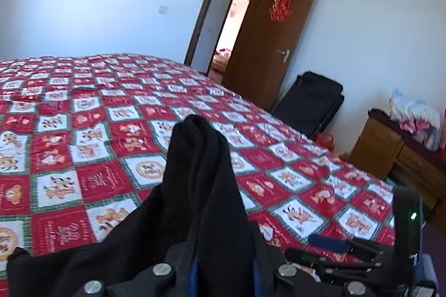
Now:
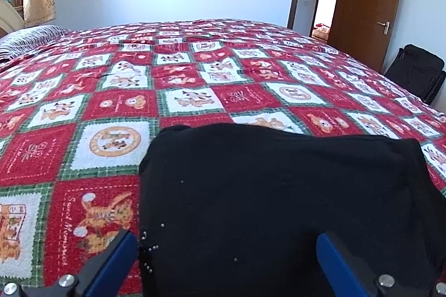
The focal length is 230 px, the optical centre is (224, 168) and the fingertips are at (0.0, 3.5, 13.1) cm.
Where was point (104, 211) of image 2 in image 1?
out of view
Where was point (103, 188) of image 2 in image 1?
[0, 290]
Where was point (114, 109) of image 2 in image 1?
out of view
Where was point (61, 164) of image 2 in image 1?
out of view
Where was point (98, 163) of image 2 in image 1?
out of view
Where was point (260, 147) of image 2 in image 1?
[77, 268]
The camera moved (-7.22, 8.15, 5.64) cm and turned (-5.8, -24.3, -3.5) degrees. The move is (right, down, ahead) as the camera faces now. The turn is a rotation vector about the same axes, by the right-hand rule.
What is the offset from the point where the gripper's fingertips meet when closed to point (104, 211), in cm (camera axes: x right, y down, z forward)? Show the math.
Match in image 1: out of view, so can't triangulate
Depth by eye ≈ 14.6 cm
Right of the camera ≈ -8.6 cm
Down from the camera ≈ 3.1 cm
Offset = (right, down, depth) - fingertips = (-8.6, 3.1, 14.6) - (0.0, 3.5, 13.1) = (-8.6, -0.4, 1.5) cm
Would the fingertips close on that exact spot? no
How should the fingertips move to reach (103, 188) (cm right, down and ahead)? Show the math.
Match in image 1: (0, 290)
Lens distortion: too large to triangulate
Depth by eye ≈ 16.1 cm
Right of the camera ≈ -9.5 cm
Down from the camera ≈ 1.6 cm
Offset = (right, down, depth) - fingertips = (-9.5, 1.6, 16.1) - (0.0, 3.5, 13.1) = (-9.5, -1.9, 3.0) cm
Would the fingertips close on that exact spot? no
